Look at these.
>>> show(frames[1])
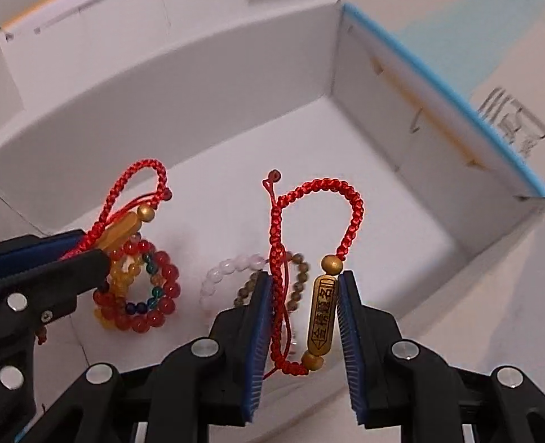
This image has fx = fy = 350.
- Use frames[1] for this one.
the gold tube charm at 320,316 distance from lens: 12.1 centimeters
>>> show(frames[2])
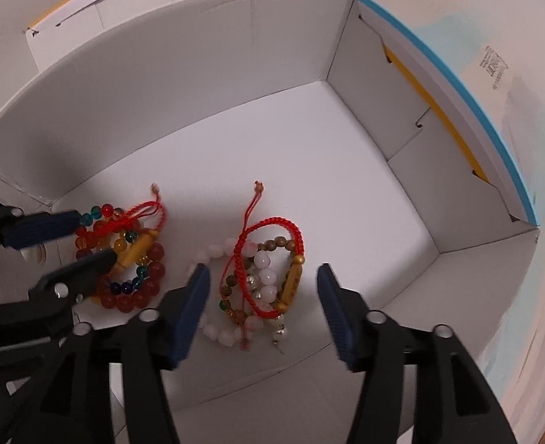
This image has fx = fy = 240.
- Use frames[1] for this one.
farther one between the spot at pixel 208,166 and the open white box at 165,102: the spot at pixel 208,166
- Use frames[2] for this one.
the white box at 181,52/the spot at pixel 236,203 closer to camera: the white box at 181,52
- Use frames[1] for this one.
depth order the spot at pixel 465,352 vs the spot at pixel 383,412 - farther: the spot at pixel 465,352
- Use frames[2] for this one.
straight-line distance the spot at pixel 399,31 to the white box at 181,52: 15.7 centimeters
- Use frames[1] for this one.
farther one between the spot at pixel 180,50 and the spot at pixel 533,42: the spot at pixel 533,42
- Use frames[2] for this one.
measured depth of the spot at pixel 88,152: 15.2 centimeters
